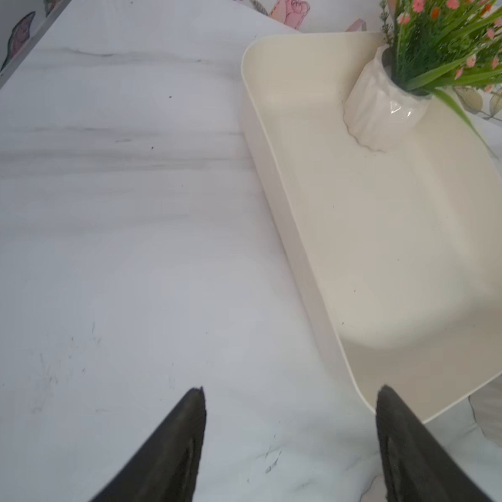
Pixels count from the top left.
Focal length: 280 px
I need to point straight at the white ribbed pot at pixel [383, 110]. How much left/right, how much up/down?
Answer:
Right 0.106 metres, up 0.071 metres
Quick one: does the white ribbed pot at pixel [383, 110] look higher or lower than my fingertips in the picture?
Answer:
Higher
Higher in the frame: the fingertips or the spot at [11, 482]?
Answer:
The fingertips
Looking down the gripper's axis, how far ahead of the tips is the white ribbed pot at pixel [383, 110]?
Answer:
0.293 metres
